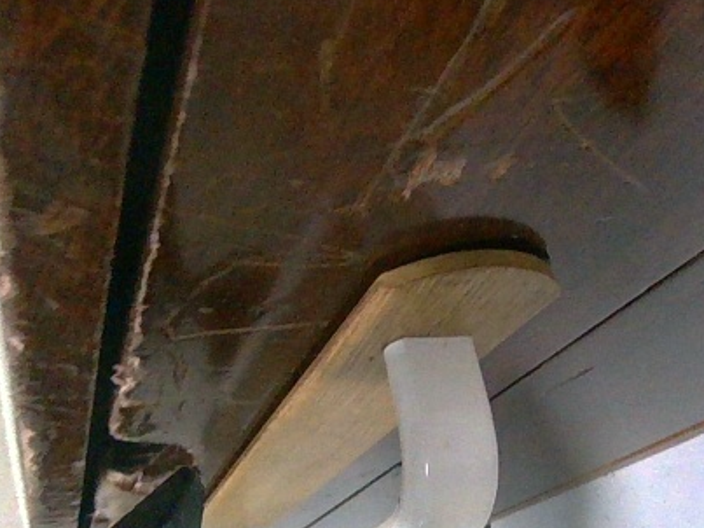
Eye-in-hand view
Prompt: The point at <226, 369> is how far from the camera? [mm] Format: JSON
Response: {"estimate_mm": 107}

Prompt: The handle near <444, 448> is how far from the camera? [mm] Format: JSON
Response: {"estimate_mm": 91}

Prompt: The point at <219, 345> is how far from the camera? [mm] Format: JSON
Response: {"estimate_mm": 99}

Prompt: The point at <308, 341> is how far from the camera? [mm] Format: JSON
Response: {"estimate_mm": 102}

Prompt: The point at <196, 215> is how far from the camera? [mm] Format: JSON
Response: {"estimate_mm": 72}

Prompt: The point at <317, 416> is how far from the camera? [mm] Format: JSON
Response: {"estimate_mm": 127}

